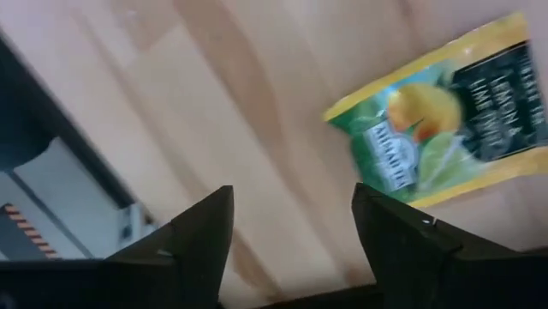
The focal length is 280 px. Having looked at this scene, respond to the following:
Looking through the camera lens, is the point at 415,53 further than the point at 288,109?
No

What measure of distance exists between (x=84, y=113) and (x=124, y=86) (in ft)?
0.12

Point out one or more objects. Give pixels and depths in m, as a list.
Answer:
- green-and-yellow sachet (445, 120): 0.117 m

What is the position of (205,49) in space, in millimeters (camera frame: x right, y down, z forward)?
(-32, -49, 133)

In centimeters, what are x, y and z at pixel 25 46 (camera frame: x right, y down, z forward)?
(-14.0, -6.0, 15.6)

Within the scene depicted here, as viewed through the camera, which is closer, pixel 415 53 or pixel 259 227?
pixel 415 53

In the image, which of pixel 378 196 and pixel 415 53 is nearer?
pixel 378 196

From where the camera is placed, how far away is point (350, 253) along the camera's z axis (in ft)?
0.53

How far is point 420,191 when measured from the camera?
134 millimetres

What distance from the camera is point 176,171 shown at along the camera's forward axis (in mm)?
168

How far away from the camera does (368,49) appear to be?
4.68 inches

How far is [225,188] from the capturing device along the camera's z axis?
103 millimetres

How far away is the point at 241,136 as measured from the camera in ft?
0.48

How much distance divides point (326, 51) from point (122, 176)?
0.484ft

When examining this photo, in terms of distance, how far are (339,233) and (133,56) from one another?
5.75 inches

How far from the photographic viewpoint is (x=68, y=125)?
0.564 feet

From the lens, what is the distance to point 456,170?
0.410 ft

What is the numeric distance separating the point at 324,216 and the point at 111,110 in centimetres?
13.7
